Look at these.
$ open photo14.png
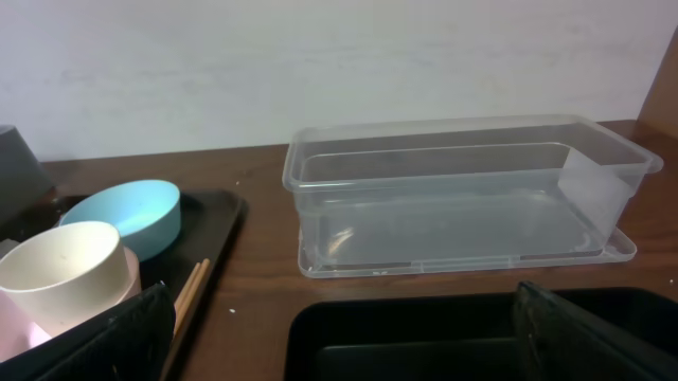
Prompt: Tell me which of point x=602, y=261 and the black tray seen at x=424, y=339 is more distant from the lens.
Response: point x=602, y=261

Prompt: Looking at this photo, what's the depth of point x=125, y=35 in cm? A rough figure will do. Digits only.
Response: 52

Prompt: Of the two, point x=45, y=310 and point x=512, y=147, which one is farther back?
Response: point x=512, y=147

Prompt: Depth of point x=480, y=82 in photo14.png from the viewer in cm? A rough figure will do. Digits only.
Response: 57

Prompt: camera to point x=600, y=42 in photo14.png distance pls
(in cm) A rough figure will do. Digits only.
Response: 54

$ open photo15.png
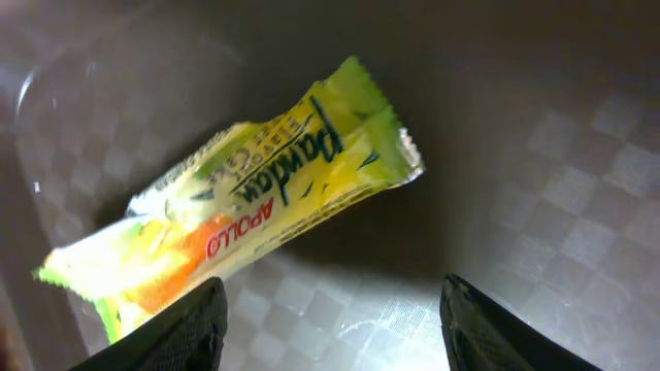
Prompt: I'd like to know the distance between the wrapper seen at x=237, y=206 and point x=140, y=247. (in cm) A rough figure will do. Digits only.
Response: 4

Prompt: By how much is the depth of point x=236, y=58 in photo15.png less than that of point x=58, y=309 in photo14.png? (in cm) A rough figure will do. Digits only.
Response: 10

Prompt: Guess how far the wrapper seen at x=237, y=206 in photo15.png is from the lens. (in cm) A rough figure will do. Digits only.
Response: 11

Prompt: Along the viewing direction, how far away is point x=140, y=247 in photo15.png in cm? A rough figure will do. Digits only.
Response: 11

